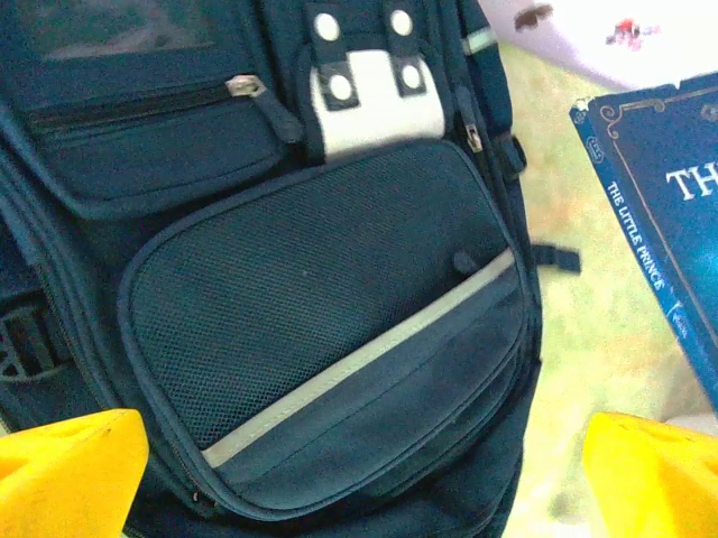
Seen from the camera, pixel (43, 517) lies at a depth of 6.6 centimetres.
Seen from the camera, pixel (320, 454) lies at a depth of 21.9 centimetres.
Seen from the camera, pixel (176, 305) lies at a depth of 19.8 centimetres.
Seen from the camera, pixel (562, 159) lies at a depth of 48.6 centimetres.
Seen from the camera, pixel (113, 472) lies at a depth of 8.4 centimetres.
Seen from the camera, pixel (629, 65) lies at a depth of 56.9 centimetres.
